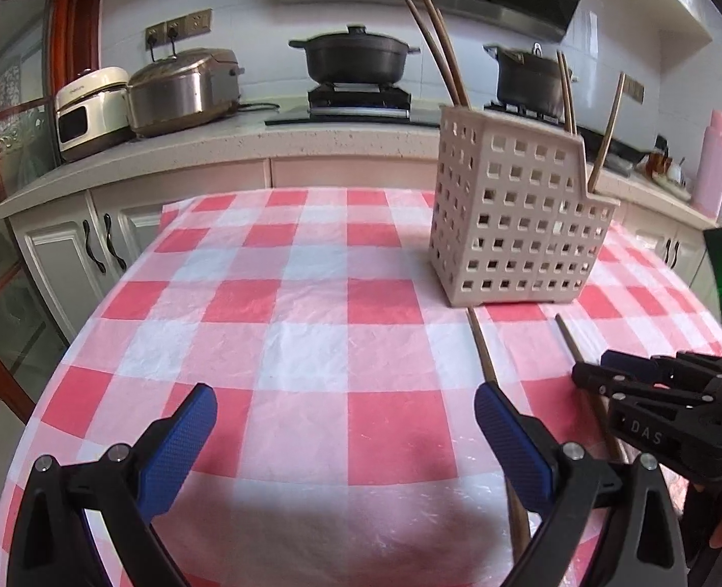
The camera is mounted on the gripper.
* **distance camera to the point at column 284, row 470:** 5.4 in
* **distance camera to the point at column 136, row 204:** 17.8 in
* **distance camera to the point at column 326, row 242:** 12.8 in
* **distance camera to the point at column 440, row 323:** 9.1 in
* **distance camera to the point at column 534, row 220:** 7.8 in
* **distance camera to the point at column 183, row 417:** 3.3 in
